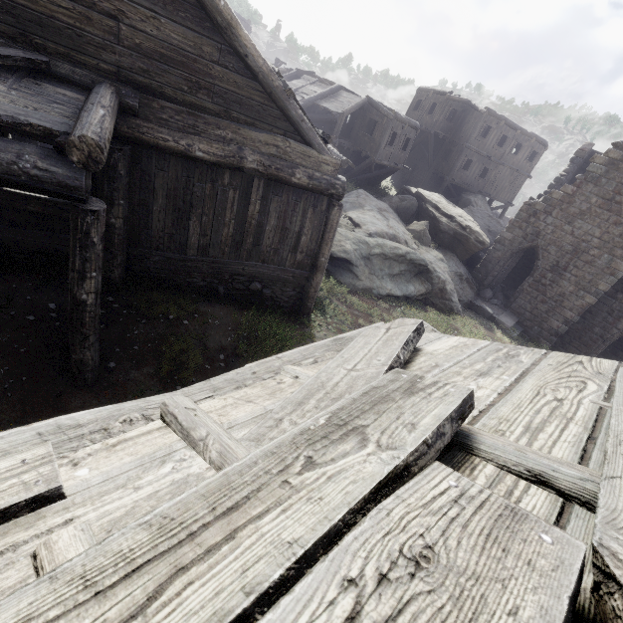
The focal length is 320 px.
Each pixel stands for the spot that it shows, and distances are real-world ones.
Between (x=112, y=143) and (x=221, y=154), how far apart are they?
1861mm

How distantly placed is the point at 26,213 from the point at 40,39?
9.20 feet

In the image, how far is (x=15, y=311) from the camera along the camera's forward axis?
5.77 metres

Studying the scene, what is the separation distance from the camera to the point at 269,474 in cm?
110

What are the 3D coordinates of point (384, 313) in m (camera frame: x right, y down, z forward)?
(2.80, 0.09, 12.19)

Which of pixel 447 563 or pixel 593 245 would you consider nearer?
pixel 447 563

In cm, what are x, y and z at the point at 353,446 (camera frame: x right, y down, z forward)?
(16, 50, 119)

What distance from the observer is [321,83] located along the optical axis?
2325cm

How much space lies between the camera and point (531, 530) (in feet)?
2.95

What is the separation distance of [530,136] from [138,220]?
35.1m

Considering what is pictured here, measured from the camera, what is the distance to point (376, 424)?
130 cm

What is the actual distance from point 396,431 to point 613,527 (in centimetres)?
64

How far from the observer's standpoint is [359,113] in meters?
22.1

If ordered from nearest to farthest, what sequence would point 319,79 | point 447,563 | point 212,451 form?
point 447,563, point 212,451, point 319,79

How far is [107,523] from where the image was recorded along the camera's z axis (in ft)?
3.71

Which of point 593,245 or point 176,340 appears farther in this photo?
point 593,245

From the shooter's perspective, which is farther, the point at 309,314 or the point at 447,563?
the point at 309,314

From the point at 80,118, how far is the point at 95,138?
59 centimetres

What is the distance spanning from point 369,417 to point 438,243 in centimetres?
2125

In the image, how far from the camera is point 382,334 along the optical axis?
2769 millimetres

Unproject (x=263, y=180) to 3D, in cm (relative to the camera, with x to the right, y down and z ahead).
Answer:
(-105, -284, 690)

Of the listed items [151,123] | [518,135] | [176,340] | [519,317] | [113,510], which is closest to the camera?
[113,510]

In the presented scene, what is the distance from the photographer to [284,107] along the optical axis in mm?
6246
